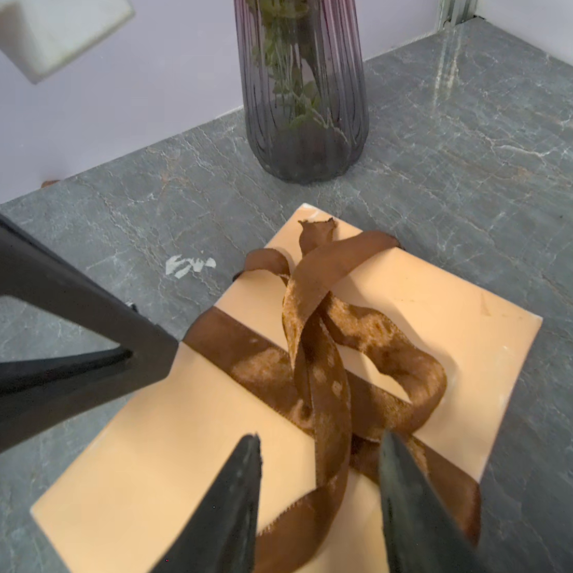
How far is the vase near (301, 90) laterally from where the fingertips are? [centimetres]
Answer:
left: 1.2 centimetres
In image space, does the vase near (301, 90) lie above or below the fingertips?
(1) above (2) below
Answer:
(1) above
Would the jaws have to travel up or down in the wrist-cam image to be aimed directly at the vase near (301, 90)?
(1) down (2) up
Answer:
(2) up
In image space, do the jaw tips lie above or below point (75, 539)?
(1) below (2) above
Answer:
(2) above
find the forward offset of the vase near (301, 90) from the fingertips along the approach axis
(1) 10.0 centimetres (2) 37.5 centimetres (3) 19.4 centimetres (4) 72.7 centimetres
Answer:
(3) 19.4 centimetres
